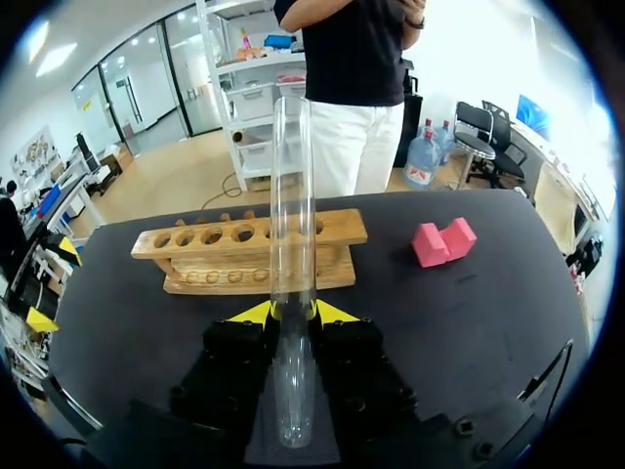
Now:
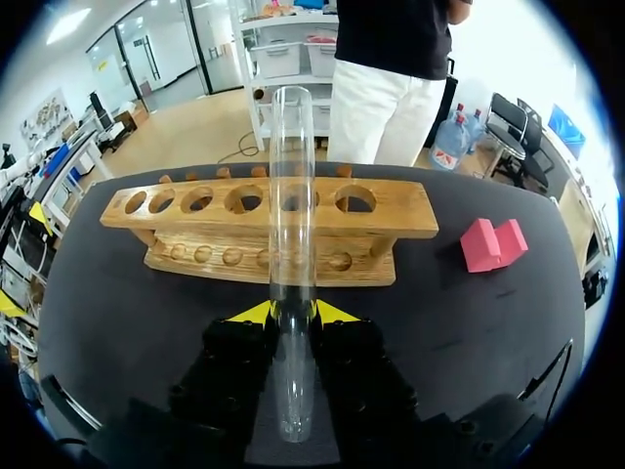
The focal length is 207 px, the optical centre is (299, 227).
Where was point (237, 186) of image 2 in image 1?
[237, 225]
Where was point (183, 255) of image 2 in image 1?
[196, 279]
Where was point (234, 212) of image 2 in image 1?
[237, 241]
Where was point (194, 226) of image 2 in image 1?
[209, 253]
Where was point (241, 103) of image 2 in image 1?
[221, 144]
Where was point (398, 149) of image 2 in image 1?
[373, 174]
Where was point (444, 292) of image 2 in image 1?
[401, 285]
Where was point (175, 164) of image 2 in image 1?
[163, 208]
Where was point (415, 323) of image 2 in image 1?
[378, 310]
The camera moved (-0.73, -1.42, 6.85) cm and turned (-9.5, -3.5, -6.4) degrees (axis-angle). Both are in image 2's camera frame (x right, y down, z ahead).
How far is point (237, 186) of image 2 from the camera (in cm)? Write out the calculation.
In image 1: (237, 225)
Lens distortion: small
Corrected for the turn = (237, 225) rotated by (9.5, 3.5, 6.4) degrees = (252, 184)
Disparity in x = 252 − 237 = 15 px
Pixels from centre = 252 − 299 = -47 px
Depth = (focal length × move right − pixels from centre × move ahead) ÷ disparity = (207 × (-0.73) − (-47) × 6.85) ÷ 15 = (-151.11 − (-321.95)) ÷ 15 = 170.84 ÷ 15 = 11.4 cm
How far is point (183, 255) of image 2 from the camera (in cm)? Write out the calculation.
In image 1: (196, 279)
Lens distortion: too large to triangulate
Depth ≈ 17.0 cm
